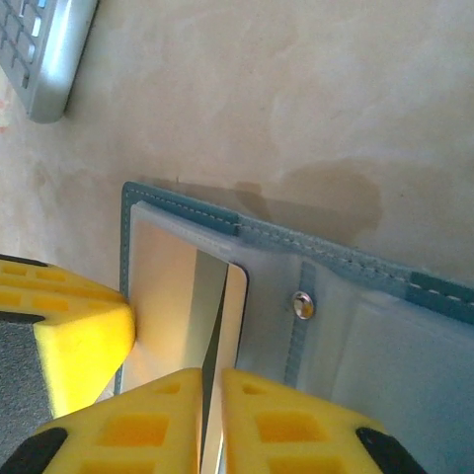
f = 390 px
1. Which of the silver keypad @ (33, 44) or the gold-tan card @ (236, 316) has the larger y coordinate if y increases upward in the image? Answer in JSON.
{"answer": "the silver keypad"}
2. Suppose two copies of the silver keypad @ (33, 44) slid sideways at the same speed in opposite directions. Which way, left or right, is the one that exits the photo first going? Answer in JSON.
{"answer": "left"}
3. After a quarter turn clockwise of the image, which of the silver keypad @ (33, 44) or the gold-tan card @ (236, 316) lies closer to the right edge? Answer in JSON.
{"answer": "the silver keypad"}
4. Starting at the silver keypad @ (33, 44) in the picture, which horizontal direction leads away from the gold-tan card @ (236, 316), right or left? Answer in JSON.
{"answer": "left"}
